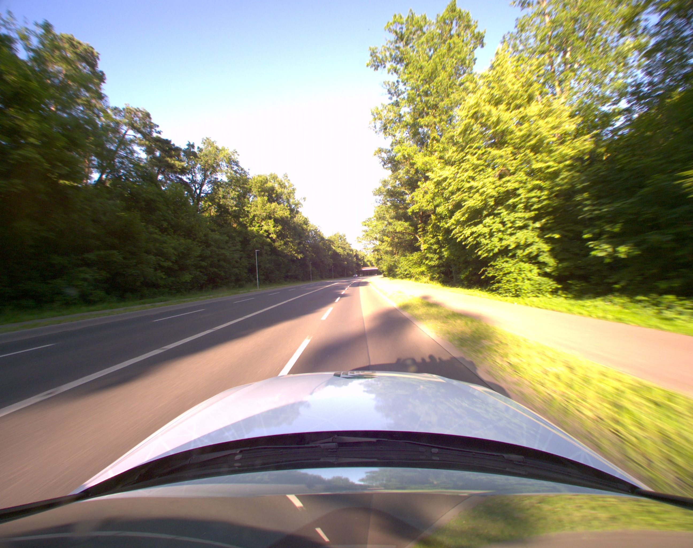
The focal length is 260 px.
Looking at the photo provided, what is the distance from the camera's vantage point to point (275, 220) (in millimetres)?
50141

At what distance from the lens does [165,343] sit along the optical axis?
6.11 m

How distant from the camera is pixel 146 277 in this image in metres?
18.6

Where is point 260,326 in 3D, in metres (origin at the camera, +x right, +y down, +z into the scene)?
(-2.81, 1.64, 8.03)

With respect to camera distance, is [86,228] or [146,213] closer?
[86,228]

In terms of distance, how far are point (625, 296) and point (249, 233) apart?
134 feet

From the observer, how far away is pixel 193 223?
26.4m

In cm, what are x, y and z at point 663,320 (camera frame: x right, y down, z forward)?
(770, 117, 639)

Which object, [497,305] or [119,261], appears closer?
[497,305]

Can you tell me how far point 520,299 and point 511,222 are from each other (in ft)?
12.2

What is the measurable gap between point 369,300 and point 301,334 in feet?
29.9

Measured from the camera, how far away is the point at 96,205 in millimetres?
14846

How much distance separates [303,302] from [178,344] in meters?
9.18

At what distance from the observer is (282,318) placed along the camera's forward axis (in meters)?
9.46

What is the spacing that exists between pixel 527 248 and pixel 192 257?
2530 cm

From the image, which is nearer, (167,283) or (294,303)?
(294,303)

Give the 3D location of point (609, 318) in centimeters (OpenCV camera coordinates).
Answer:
(721, 126, 724)

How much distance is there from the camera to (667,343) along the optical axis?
4957 mm

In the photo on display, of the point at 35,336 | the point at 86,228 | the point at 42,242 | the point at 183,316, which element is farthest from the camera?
the point at 86,228

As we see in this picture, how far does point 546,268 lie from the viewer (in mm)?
11683

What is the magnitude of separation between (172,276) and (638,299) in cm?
2853

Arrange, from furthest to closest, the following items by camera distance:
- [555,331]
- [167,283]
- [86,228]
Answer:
1. [167,283]
2. [86,228]
3. [555,331]

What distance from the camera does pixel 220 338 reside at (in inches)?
256
